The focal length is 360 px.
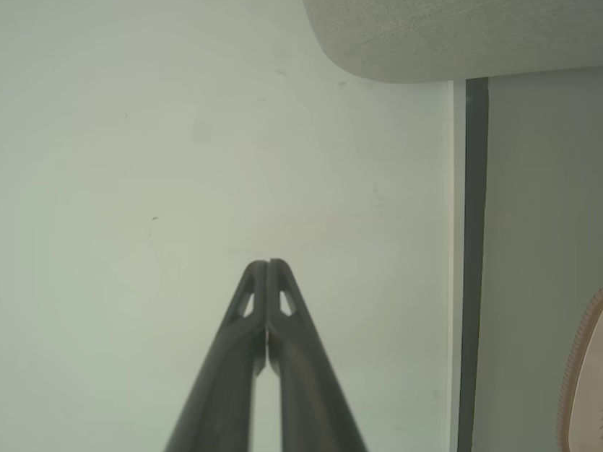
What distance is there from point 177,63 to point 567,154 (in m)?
0.526

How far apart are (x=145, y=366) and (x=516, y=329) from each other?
61.2 cm

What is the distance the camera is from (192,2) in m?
0.501

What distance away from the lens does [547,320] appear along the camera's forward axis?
19.74 inches

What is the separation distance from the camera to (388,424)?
2.380 ft

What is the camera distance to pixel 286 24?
1.764 feet

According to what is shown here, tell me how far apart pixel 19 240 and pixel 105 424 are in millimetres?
351

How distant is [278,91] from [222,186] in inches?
6.48

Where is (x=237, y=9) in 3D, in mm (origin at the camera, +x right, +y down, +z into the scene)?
(-89, -301, 517)

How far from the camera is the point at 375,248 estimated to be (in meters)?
0.640

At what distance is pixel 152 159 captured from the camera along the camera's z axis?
523 mm

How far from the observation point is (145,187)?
528 millimetres

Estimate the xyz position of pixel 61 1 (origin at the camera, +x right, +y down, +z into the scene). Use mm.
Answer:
(-309, -291, 458)

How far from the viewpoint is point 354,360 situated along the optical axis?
0.675 m

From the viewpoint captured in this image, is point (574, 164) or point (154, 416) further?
point (154, 416)

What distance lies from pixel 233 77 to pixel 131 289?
1.184 ft

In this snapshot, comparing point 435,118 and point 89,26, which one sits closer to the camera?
point 89,26

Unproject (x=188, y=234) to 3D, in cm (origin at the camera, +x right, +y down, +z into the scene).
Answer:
(-18.0, 1.3, 55.6)

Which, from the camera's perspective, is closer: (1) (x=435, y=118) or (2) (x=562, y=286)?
(2) (x=562, y=286)

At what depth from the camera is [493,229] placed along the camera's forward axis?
58.3 centimetres

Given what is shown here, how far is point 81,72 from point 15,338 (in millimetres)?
417
